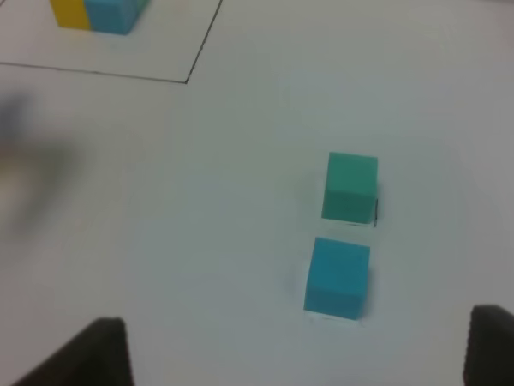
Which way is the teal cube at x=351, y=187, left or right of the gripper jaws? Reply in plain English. The teal cube at x=351, y=187 lies to the gripper's right.
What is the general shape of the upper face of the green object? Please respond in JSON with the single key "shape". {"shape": "rectangle"}
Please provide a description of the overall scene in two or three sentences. The photo shows a pale grey surface viewed from above, with a green block and a blue block close together right of centre. Near the top left, a yellow block and another blue block sit together within an area marked off by thin dark lines. Blurred dark shapes intrude at the lower left and lower right edges.
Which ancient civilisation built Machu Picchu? The Inca civilisation
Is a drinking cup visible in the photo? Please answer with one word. No
